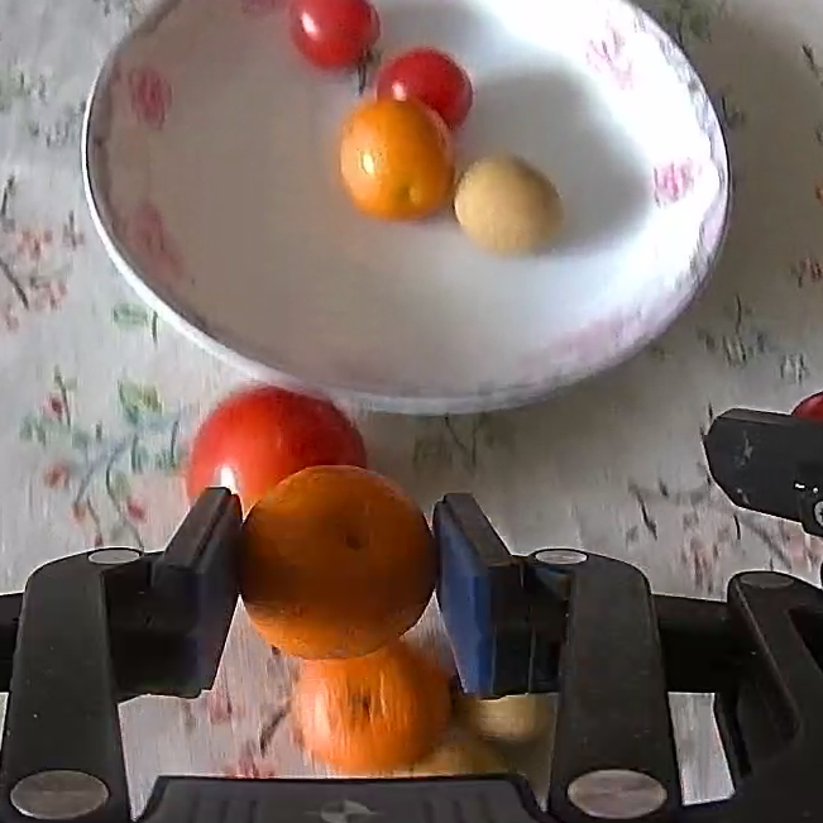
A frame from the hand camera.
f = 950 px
[request] If the big red tomato at (278, 434) were spun around to face directly away from the tan round fruit at (508, 204), which side of the picture would it be facing, right or left?
A) right
B) left
[reply] B)
[request] Camera's view: is rightward or leftward the way to push the big red tomato at (278, 434) so it ends up touching the tan round fruit at (508, 204)?
A) rightward
B) leftward
[reply] A)
[request] Poking the white flowered plate at (221, 254) so it moves toward the image's vertical centre line: right or left side?
A) right
B) left
[reply] B)
